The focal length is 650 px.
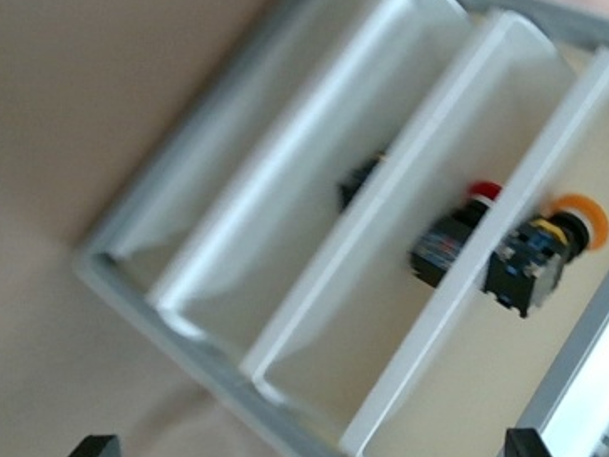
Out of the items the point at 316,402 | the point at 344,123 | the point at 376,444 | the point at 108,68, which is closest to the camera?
the point at 376,444

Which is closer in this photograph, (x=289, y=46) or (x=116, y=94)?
(x=116, y=94)

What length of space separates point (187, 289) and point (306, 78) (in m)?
0.150

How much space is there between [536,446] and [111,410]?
461 mm

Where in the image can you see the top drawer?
[453, 345]

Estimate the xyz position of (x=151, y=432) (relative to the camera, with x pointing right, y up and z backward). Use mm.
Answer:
(-134, -180, -594)

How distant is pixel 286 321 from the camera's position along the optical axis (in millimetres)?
343

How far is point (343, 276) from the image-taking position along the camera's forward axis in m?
0.364

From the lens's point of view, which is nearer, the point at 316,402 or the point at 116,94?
the point at 316,402

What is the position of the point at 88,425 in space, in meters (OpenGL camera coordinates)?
(-0.167, -0.153, -0.525)

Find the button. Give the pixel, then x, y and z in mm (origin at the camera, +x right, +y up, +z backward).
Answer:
(549, 244), at (130, -8, -337)

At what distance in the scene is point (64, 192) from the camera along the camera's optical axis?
16.02 inches

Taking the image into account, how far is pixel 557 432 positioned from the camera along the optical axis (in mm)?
309

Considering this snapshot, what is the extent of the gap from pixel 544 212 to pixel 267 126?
6.94 inches

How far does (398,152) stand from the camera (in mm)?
358

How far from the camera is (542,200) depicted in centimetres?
35.2

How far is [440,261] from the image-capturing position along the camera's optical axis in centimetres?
40.9

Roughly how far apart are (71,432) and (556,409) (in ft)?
1.244

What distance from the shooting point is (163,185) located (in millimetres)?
431
